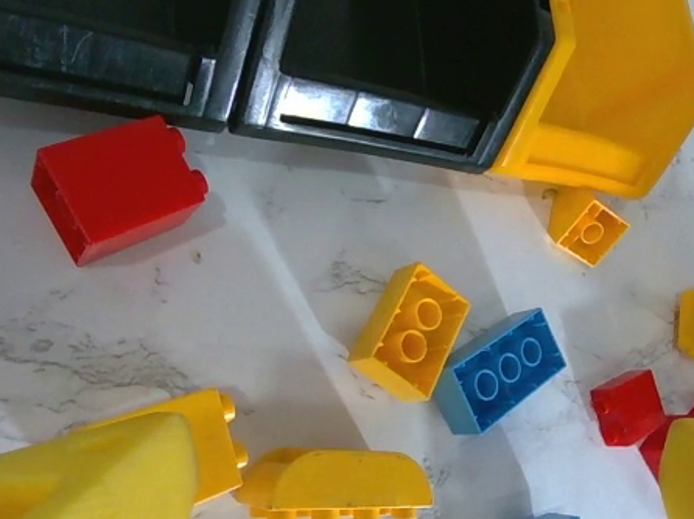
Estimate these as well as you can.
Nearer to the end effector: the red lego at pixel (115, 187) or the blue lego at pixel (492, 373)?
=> closer: the red lego
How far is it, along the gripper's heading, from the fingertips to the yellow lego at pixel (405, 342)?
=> Close to 0.133 m.
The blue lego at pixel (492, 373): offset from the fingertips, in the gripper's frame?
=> Shift 0.027 m right, 0.103 m down and 0.140 m forward.
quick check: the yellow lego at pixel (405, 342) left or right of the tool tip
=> Left for the yellow lego at pixel (405, 342).
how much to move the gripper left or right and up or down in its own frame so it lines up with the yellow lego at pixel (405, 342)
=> Shift 0.011 m left and 0.081 m down.
